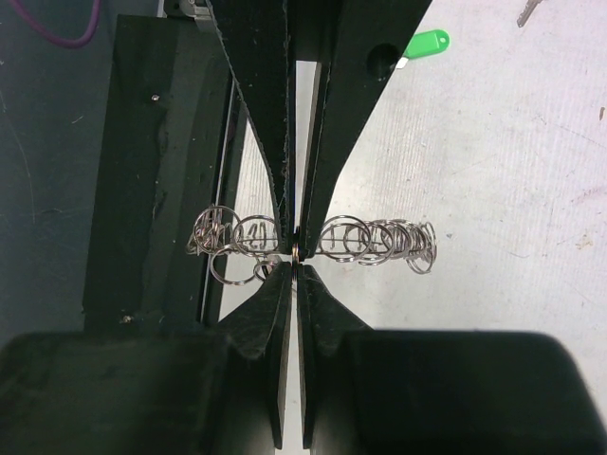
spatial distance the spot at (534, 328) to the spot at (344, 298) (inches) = 7
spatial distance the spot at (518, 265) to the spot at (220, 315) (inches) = 12
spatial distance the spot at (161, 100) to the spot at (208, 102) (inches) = 2
